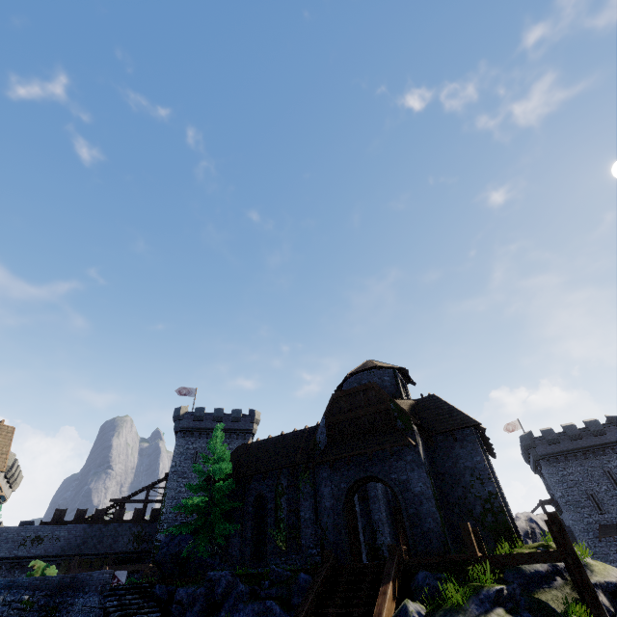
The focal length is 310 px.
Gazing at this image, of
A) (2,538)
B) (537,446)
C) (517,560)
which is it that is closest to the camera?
(517,560)

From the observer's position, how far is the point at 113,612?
1363 centimetres

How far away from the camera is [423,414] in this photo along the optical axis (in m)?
20.8

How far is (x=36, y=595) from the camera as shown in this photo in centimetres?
1542

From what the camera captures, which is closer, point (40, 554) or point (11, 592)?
point (11, 592)

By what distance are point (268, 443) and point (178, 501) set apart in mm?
19469

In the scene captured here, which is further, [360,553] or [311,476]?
[311,476]

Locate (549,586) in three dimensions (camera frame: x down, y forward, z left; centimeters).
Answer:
(1089, 1208, -942)

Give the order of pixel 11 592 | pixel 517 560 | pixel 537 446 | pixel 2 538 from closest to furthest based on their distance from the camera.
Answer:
pixel 517 560 → pixel 11 592 → pixel 2 538 → pixel 537 446

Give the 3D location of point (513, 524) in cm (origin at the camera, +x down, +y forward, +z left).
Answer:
(1104, 1573, -1045)

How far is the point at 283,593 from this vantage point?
12.2 metres

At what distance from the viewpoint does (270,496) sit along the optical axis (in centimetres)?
2244

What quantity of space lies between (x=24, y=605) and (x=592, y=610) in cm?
2370

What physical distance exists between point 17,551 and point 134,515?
10323 mm

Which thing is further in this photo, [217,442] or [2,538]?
[2,538]

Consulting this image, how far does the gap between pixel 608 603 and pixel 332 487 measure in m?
11.7

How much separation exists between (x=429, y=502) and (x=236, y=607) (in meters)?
9.53

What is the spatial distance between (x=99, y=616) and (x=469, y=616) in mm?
15481

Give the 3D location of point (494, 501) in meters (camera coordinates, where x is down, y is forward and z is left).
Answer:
(10.11, 16.14, -9.71)

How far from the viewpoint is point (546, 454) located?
132 feet

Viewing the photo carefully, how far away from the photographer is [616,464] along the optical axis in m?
37.0

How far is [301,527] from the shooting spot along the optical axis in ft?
65.6

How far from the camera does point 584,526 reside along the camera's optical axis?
35562 millimetres
